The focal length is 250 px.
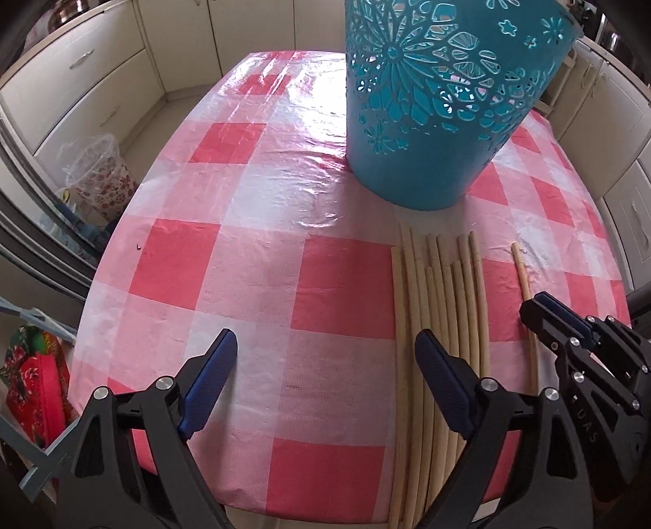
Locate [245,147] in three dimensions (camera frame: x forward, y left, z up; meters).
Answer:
(0.179, 0.063, 0.094)

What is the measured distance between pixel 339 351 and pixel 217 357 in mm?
59

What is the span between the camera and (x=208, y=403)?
0.075 m

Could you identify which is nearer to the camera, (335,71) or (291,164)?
(291,164)

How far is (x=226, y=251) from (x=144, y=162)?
1035 millimetres

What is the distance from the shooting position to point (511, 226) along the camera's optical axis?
0.158 m

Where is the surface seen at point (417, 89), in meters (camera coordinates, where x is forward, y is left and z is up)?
(0.083, -0.041, 0.076)

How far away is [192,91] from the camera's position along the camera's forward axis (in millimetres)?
946

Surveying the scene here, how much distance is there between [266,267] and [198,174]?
100mm

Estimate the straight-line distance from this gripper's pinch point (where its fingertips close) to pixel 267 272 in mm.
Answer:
44

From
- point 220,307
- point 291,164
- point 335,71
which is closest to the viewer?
point 220,307

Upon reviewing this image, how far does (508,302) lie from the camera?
131 millimetres

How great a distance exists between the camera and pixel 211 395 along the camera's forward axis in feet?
0.261

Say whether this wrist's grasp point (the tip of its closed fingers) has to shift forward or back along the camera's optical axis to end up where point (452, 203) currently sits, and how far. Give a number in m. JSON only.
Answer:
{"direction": "forward", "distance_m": 0.029}

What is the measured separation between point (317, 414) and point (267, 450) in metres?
0.032

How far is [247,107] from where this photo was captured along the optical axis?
20.5cm

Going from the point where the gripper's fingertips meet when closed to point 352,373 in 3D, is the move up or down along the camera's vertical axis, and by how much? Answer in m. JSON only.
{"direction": "down", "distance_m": 0.019}

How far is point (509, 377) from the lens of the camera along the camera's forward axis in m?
0.110

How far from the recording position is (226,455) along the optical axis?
0.297 feet

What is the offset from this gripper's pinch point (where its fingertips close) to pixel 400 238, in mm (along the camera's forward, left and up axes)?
(18, -48, 51)

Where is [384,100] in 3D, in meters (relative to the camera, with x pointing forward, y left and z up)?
(0.101, -0.030, 0.080)

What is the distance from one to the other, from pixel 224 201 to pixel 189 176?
45 millimetres

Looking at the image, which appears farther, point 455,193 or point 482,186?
point 482,186

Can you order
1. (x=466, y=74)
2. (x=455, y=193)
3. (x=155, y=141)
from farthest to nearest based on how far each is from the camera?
(x=155, y=141) → (x=455, y=193) → (x=466, y=74)

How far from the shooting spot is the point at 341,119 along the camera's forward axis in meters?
0.201

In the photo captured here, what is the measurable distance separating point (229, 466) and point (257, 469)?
0.015 metres

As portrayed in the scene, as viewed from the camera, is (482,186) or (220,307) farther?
(482,186)
